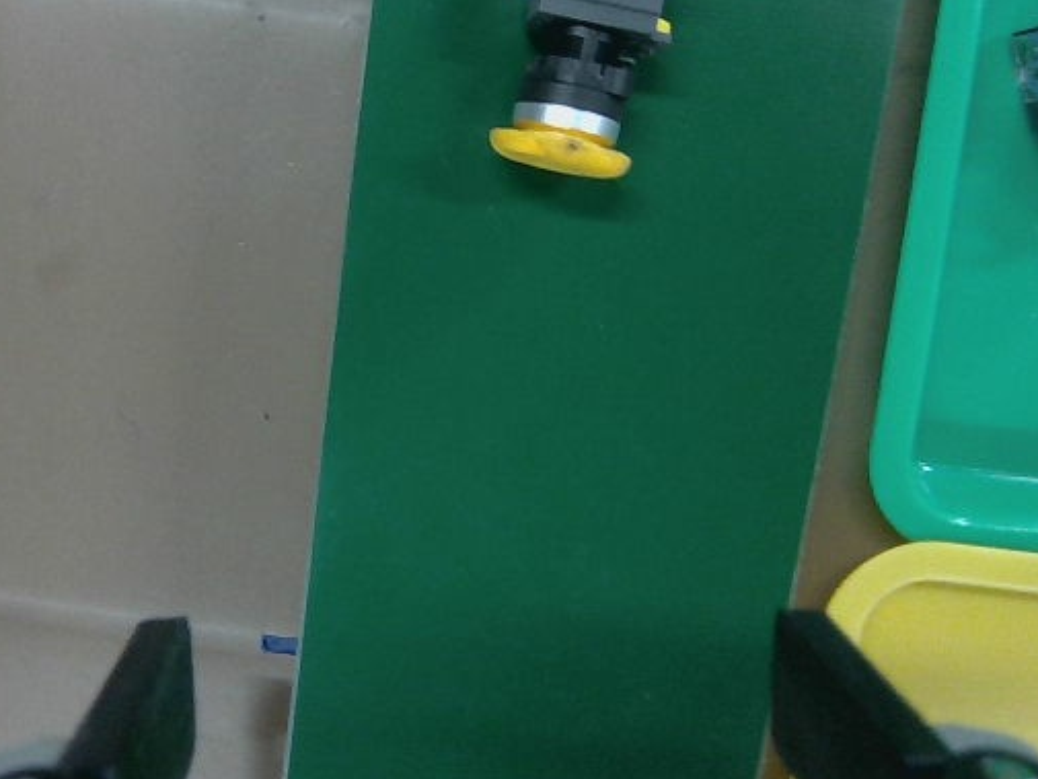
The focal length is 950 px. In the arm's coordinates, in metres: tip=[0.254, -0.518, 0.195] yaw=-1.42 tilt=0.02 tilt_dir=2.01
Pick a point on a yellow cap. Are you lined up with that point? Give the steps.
Yellow cap: at (541, 146)
Where the gripper would land: (458, 445)
Offset right in the image ≈ 0.022 m
Offset up in the image ≈ 0.088 m
Image right, in the arm's axes = (cos(yaw), sin(yaw)) = (cos(-1.42), sin(-1.42)) = (0.150, -0.989)
Image up, in the arm's axes = (-sin(yaw), cos(yaw)) = (0.989, 0.150)
Move = offset right · image right + offset up · image up = 0.022 · (0.150, -0.989) + 0.088 · (0.989, 0.150) = (0.090, -0.009) m
New position = tip + move = (0.254, -0.518) + (0.090, -0.009) = (0.344, -0.527) m
Length of the move = √(0.090² + (-0.009)²) = 0.090 m
Lined up (within 0.02 m)? 0.090 ≥ 0.02, so no
